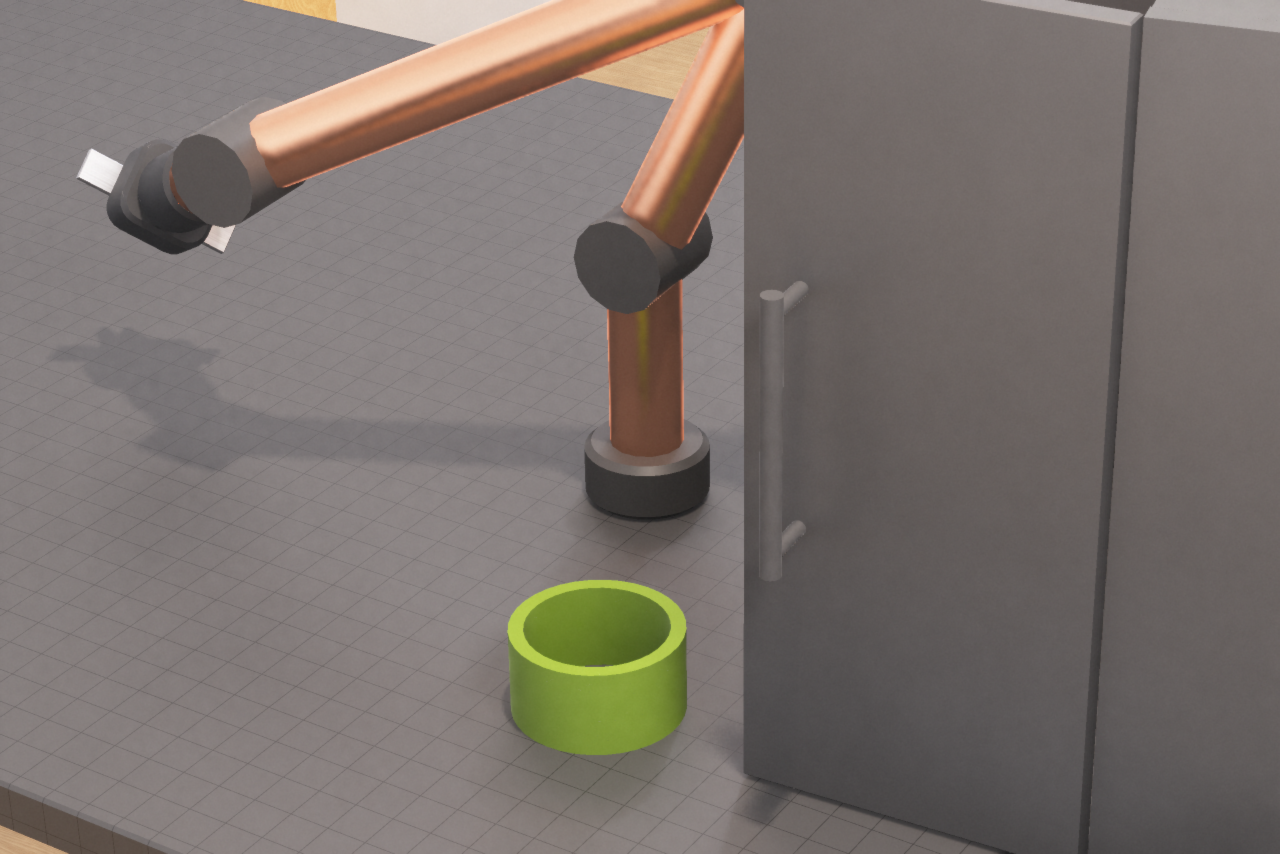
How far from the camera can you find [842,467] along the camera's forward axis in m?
1.430

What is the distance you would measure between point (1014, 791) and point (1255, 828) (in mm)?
114

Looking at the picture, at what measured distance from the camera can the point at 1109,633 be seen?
1409 mm

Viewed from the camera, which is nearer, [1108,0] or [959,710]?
[959,710]

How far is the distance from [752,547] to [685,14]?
299 millimetres

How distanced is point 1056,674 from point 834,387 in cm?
16.8

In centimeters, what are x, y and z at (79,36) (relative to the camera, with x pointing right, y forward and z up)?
(-44.5, 244.9, 31.0)

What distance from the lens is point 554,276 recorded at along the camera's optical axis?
6.734ft

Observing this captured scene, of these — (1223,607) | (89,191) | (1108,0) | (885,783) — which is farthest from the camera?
(89,191)

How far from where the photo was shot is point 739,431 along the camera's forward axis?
1861mm

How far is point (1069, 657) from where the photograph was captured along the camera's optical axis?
1.415 meters

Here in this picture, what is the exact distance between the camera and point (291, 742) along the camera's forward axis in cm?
157.8

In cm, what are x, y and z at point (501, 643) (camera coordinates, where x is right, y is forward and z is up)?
(-7.4, 165.7, -11.6)

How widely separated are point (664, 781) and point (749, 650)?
3.46 inches

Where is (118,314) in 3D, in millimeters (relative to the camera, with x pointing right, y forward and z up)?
(-341, 2013, 73)

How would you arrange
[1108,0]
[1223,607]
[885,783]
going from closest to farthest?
[1223,607], [885,783], [1108,0]

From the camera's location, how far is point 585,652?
1.633 meters

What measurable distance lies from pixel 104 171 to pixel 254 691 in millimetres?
390

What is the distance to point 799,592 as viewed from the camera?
1.475 m

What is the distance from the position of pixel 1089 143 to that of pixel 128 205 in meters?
0.718

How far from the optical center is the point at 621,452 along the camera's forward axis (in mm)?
1768

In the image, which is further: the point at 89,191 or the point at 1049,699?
the point at 89,191

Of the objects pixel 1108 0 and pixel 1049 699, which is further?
pixel 1108 0
